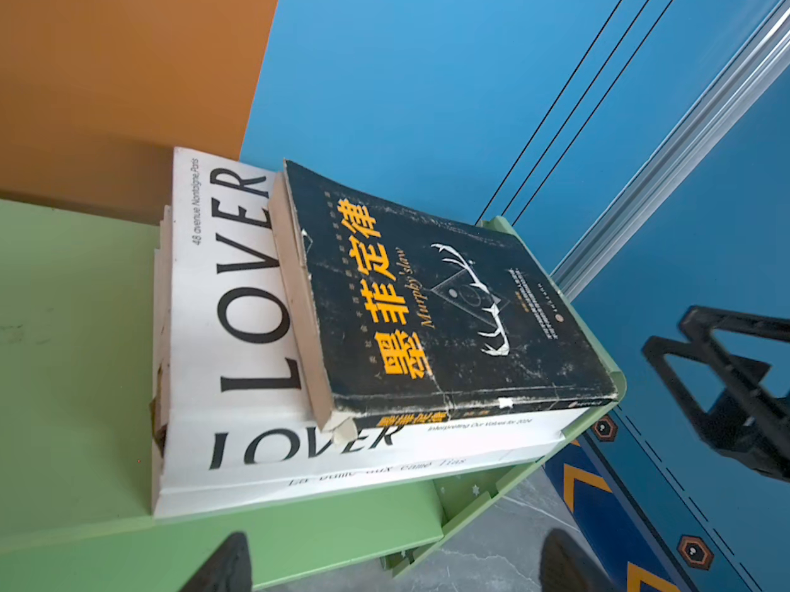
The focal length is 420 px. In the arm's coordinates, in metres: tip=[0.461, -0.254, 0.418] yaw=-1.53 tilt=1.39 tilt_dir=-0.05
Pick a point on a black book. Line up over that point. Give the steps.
Black book: at (436, 327)
Spot straight below the gripper: below the picture
Error right in the picture ≈ 0.045 m
Error up in the picture ≈ 0.137 m
Picture right, in the arm's axes = (cos(yaw), sin(yaw)) = (cos(-1.53), sin(-1.53)) = (0.041, -0.999)
Picture up, in the arm's axes = (-sin(yaw), cos(yaw)) = (0.999, 0.041)
Move = error right * picture right + error up * picture up = 0.045 * (0.041, -0.999) + 0.137 * (0.999, 0.041) = (0.139, -0.039) m
Target = tip + move = (0.461, -0.254) + (0.139, -0.039) = (0.600, -0.293) m
Length of the move = sqrt(0.139^2 + (-0.039)^2) = 0.144 m
Lined up before the move (within 0.02 m)? 0.144 >= 0.02, so no
